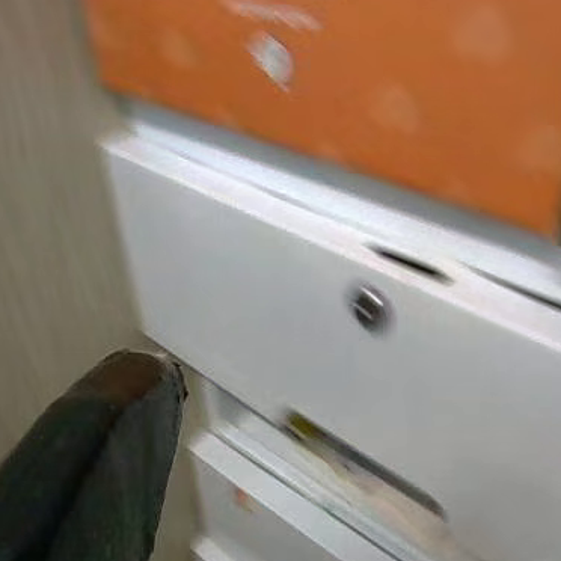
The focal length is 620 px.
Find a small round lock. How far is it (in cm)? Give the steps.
Pixel: (370, 308)
Endpoints: (358, 290), (383, 327)
Apparent span = √((383 - 358)² + (327 - 290)²) = 45 px
Actual span ≈ 1.9 cm
Distance = focal length · actual span / apparent span = 620 · 1.9 / 45 = 26.2 cm
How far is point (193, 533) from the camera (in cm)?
58.3
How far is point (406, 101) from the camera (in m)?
0.22
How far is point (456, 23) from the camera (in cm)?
19.2
